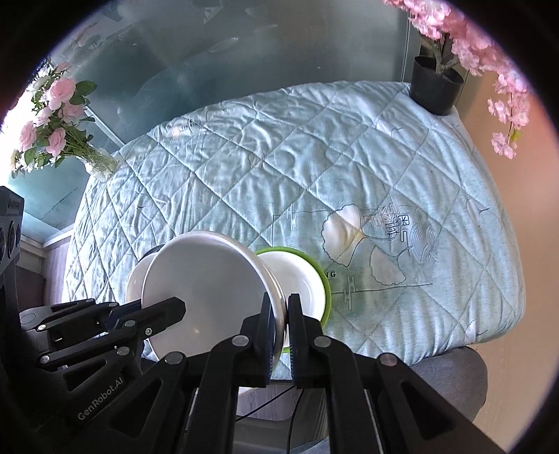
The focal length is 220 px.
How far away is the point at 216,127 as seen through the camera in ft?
1.41

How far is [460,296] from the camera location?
223mm

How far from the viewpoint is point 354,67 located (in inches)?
17.84

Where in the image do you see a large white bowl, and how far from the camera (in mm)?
(203, 279), 147 mm

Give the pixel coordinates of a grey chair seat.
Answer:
(454, 370)

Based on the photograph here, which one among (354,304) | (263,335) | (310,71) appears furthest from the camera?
(310,71)

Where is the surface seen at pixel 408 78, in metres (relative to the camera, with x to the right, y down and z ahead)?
(0.362, -0.465, 0.398)

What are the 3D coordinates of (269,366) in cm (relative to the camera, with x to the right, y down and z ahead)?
(-0.4, 4.7, 7.1)

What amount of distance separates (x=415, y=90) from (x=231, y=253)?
1.766ft

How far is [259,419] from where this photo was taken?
0.31 meters

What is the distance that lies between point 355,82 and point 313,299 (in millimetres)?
503

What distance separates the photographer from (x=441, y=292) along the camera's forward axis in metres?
0.23

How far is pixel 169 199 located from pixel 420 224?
0.46m

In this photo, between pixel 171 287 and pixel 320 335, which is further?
pixel 171 287

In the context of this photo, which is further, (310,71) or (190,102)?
(190,102)

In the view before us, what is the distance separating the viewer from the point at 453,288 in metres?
0.23

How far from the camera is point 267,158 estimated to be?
367 mm

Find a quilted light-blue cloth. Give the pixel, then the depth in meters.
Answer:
(314, 157), 0.346 meters

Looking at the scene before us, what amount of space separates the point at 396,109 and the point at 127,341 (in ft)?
1.77

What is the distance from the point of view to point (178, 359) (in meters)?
0.06

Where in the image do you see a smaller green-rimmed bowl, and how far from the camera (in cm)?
(304, 279), 24.0 cm
